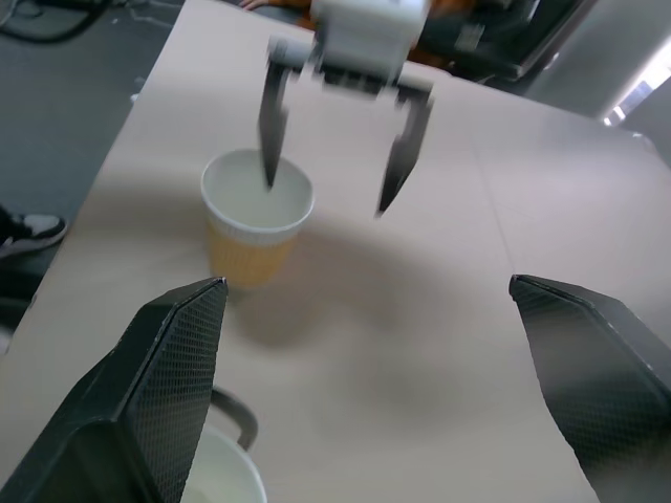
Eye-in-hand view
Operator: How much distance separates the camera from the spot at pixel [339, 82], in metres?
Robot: 0.226m
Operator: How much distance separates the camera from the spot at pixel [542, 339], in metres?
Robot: 0.088m
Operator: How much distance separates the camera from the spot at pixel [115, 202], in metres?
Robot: 0.335m
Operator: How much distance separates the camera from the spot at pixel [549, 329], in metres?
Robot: 0.085m
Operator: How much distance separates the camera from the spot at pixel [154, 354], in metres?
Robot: 0.065m
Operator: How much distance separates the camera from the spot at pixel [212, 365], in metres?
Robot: 0.092m
